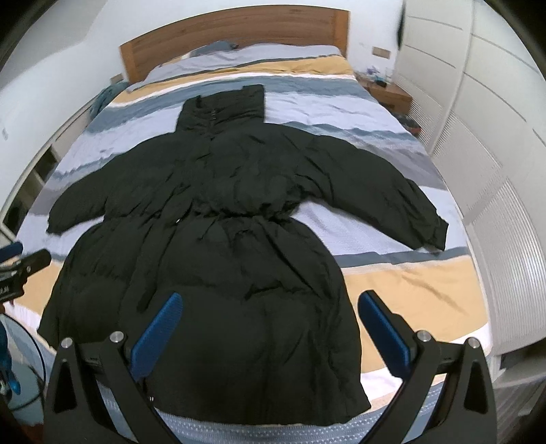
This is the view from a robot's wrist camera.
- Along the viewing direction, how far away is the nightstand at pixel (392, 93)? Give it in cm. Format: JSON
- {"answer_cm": 108.4}
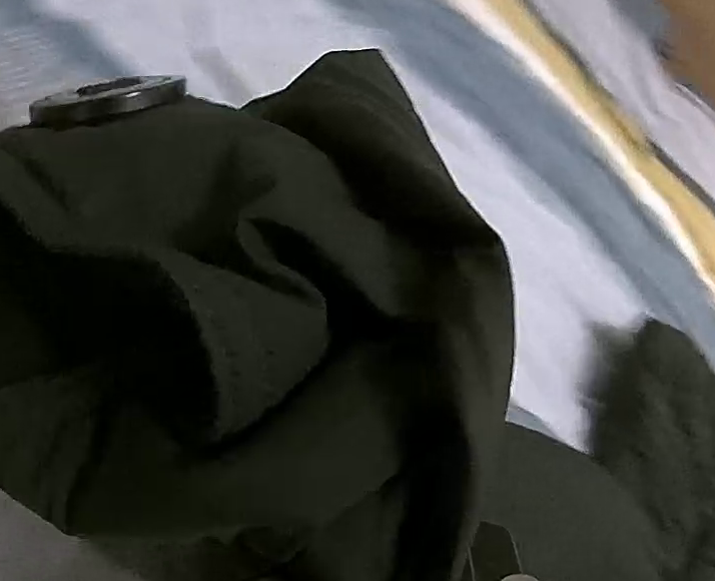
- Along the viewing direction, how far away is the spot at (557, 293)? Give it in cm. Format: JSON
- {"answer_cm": 60.9}
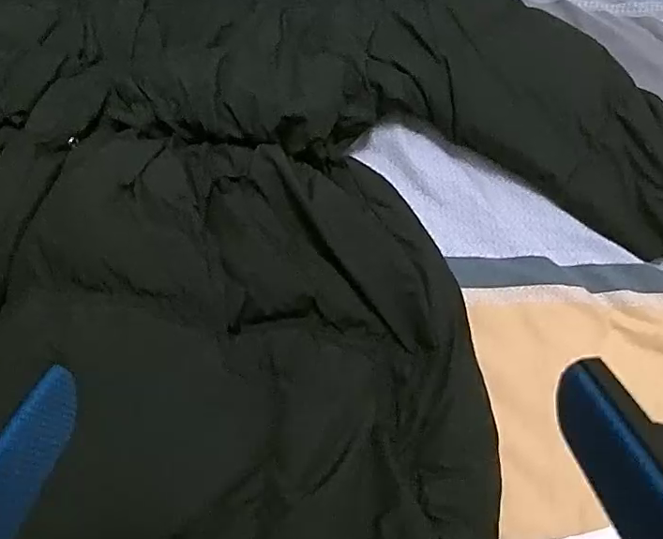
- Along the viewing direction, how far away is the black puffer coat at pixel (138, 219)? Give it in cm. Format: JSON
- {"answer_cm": 31.8}
